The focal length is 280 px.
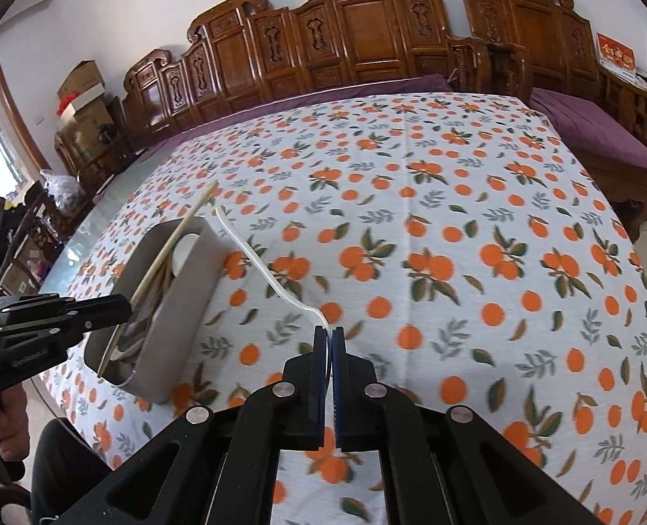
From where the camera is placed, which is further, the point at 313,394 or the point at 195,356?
the point at 195,356

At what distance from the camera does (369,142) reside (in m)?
0.414

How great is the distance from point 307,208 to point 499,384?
0.282 m

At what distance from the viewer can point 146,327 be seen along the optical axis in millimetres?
256

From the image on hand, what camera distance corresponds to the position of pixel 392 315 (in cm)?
21.7

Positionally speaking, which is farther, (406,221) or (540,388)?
(406,221)

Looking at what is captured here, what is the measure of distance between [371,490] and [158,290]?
0.319 m

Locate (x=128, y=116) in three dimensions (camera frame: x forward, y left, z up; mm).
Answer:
(1470, 1486, 1118)

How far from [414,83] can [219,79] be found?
3.394 feet

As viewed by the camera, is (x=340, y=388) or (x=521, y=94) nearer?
(x=340, y=388)

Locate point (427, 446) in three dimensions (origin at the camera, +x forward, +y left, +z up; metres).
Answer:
(0.053, -0.026, -0.046)

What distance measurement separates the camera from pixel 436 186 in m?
0.305

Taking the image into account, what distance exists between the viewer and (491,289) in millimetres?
204

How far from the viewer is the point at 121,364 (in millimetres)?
240

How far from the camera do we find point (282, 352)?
221 mm

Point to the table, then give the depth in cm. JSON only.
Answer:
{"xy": [463, 190], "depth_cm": 28.9}

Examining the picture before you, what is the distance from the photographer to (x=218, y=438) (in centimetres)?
6.4

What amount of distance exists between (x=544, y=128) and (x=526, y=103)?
290 mm

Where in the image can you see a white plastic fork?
[254, 257]
